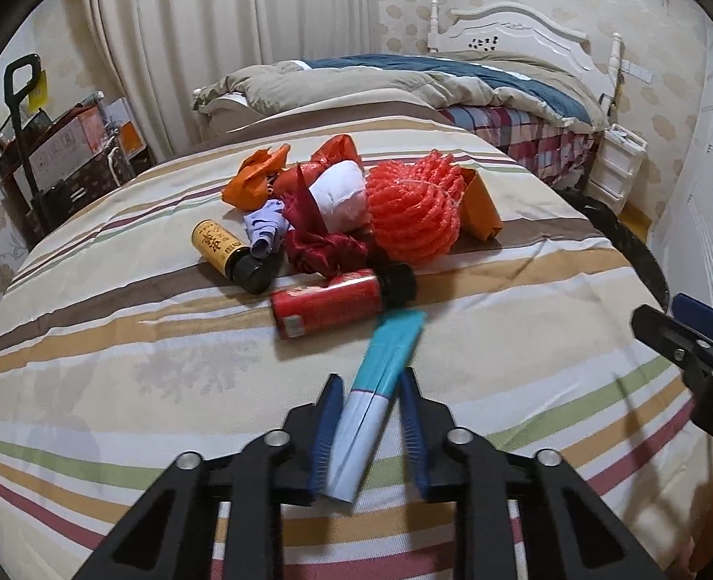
- Distance of the spot at (406, 488) from the lens? Report lengths in mm. Use a full sentence.
- The spot at (406, 488) has a depth from the camera of 94 millimeters.
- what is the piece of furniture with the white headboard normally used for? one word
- sleeping
- Depth of the crumpled dark red wrapper @ (326, 253) from the viewer? Report lengths in mm. Use a full sentence.
- The distance between the camera and the crumpled dark red wrapper @ (326, 253) comes out to 140 millimeters.
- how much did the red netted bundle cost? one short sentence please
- i can't tell its price from a photo.
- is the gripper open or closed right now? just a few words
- open, at least partly
- Depth to the spot at (374, 314), please. Report lengths in mm. Use a full sentence.
- From where the picture was taken, the spot at (374, 314) is about 145 millimeters away.
- How far into the scene is the white wad @ (342, 200), counting from the camera? Report lengths in mm. Use a full sentence.
- The estimated depth of the white wad @ (342, 200) from the camera is 173 millimeters.
